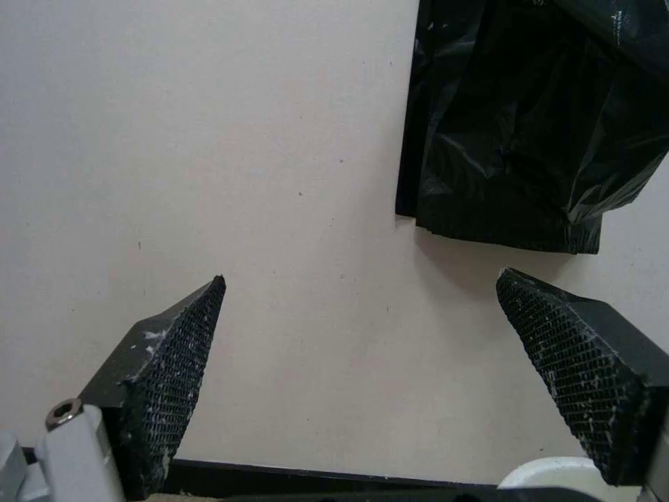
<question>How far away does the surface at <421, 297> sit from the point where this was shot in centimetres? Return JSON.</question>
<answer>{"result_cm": 54.8}</answer>
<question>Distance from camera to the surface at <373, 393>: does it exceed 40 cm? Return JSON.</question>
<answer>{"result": true}</answer>
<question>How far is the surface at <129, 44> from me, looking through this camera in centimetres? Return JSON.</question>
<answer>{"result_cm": 50.3}</answer>
